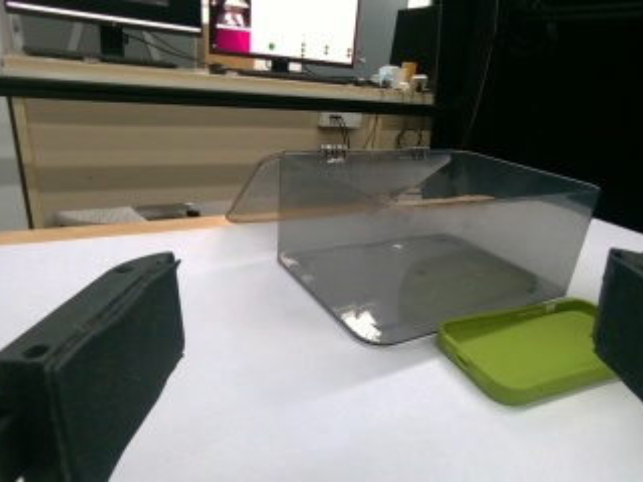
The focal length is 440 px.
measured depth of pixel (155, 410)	221 millimeters.
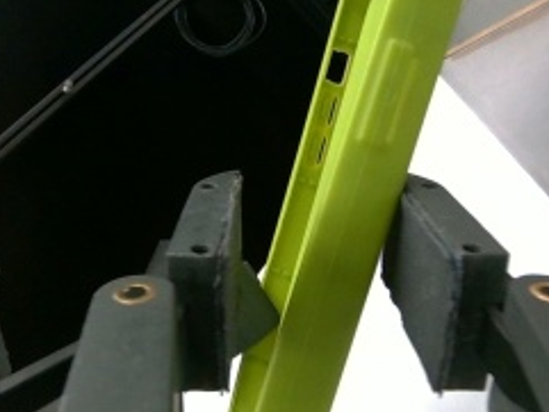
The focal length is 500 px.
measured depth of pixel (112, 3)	1254 millimeters.
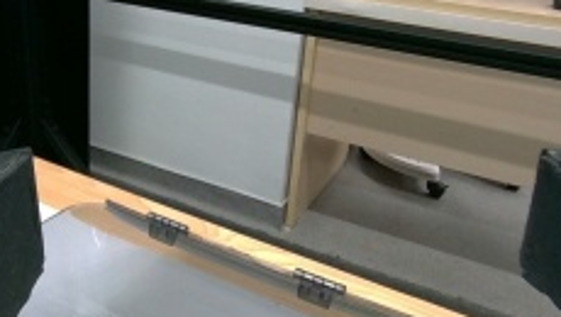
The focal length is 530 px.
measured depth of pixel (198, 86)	1592 millimeters.
